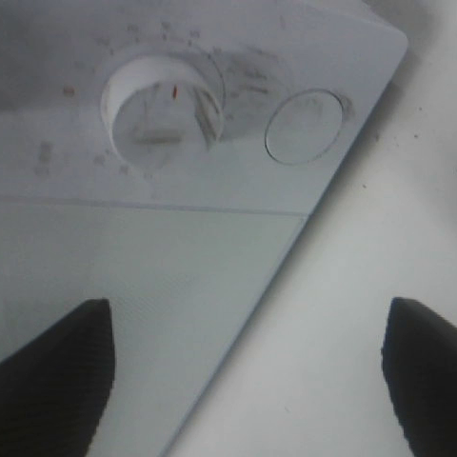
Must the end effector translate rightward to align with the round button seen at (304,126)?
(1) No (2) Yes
(2)
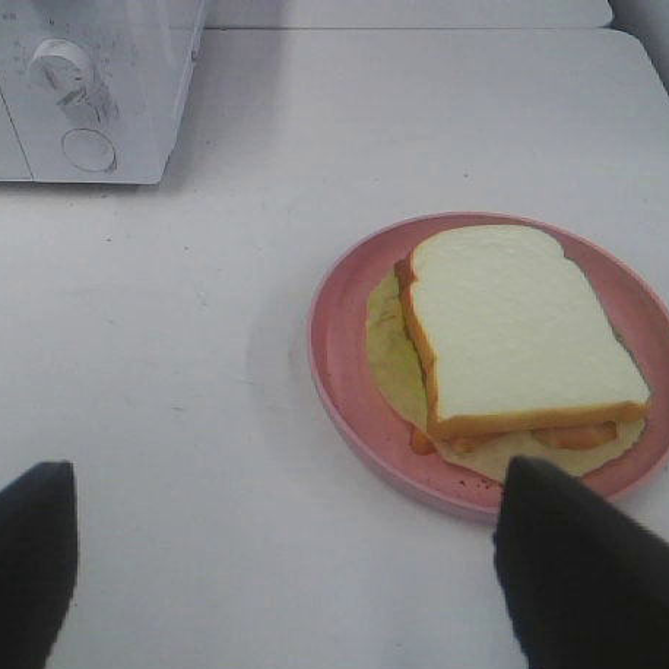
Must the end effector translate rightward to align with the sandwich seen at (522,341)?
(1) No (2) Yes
(2)
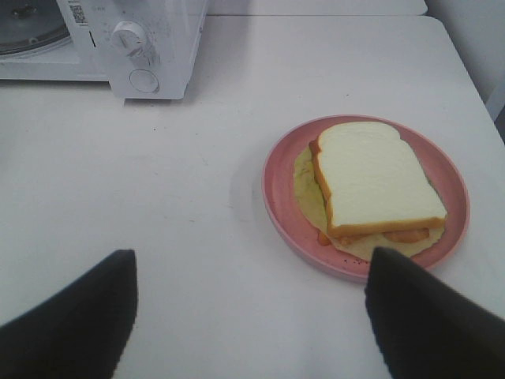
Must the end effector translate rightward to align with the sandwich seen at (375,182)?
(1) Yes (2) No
(1)
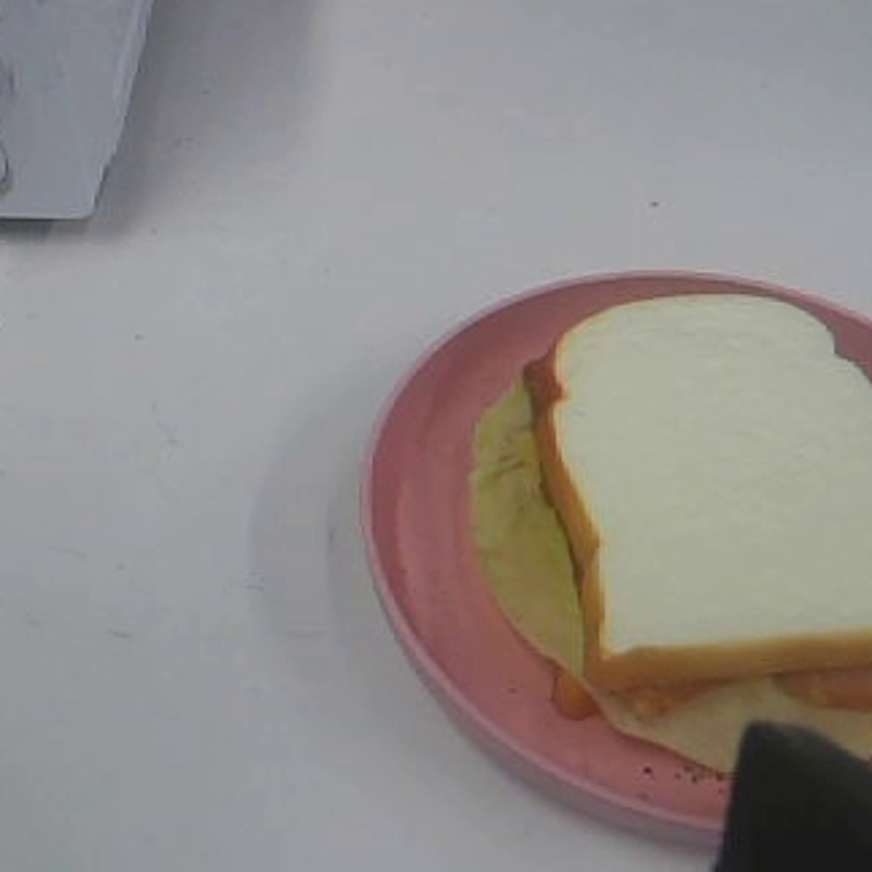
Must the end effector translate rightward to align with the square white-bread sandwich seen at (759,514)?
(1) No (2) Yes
(2)
